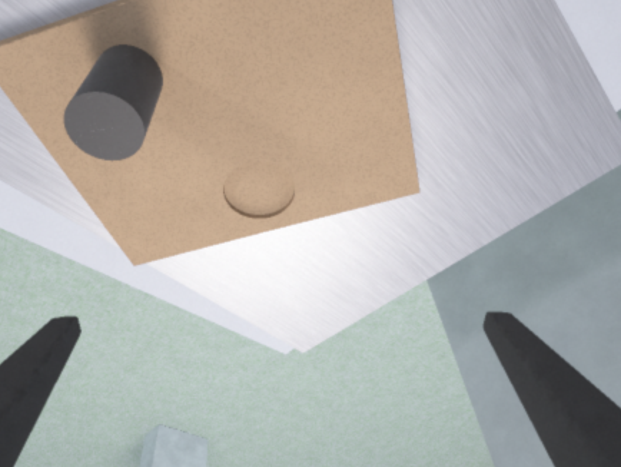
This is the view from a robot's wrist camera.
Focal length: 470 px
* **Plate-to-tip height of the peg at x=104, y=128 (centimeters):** 5.2
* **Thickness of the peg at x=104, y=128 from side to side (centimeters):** 3.3
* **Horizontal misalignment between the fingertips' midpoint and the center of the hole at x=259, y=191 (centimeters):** 7.9
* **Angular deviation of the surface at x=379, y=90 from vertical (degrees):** 90
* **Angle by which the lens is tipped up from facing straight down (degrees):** 42
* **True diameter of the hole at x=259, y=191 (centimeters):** 4.4
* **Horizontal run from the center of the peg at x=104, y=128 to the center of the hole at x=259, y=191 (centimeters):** 9.8
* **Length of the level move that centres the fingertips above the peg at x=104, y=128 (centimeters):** 7.2
